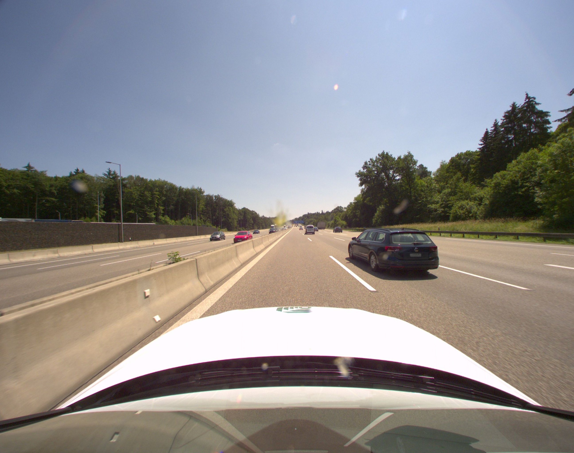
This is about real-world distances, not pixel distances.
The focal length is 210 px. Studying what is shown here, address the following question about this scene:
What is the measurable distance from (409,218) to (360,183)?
18950 mm

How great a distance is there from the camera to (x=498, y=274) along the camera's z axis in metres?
6.46

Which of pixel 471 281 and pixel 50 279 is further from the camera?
pixel 50 279

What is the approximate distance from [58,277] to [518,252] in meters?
22.5

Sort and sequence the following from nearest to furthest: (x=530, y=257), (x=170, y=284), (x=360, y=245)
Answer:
(x=170, y=284), (x=360, y=245), (x=530, y=257)

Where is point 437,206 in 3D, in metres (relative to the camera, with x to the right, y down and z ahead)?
(34.84, -4.33, 51.05)

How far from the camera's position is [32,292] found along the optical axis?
23.3 ft

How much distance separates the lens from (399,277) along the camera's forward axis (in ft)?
20.0

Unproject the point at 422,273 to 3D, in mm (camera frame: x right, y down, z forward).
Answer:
(3026, 1094, 4938)

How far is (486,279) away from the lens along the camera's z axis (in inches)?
227

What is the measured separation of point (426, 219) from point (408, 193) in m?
8.37

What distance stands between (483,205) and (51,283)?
5043 cm

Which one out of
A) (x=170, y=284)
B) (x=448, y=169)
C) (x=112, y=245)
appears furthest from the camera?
(x=448, y=169)

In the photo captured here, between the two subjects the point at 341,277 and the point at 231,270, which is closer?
the point at 341,277

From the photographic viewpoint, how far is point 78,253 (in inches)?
893

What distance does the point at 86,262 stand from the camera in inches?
595

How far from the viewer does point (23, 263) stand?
17.4 metres

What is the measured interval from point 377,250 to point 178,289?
5556 millimetres

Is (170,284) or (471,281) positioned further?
(471,281)

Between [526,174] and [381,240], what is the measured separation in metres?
39.9

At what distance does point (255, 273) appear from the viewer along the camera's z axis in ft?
23.5

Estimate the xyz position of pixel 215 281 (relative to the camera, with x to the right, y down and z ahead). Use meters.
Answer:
(-2.02, 1.49, 5.76)

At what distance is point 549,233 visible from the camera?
16.4 meters
